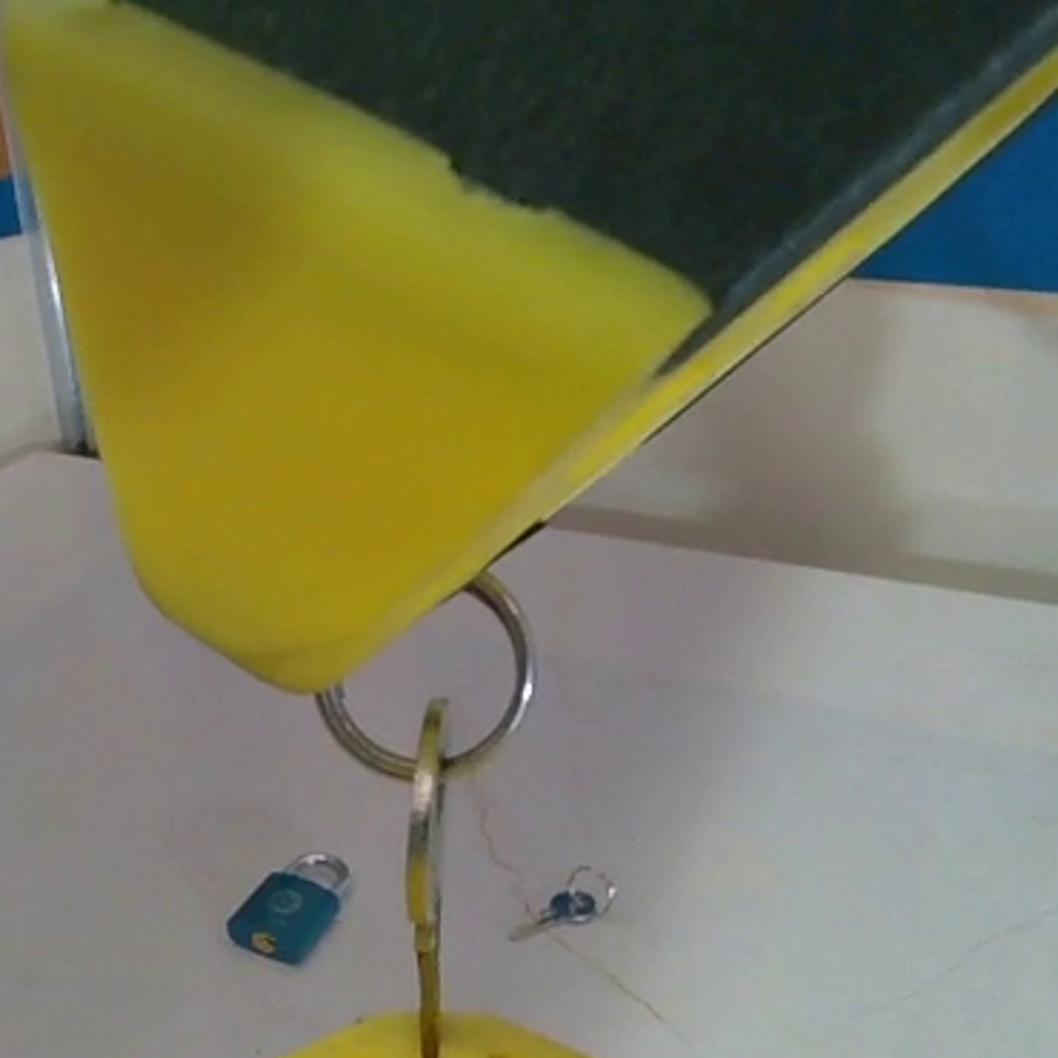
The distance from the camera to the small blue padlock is 32.8 centimeters.
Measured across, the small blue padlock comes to 2.5 centimeters.
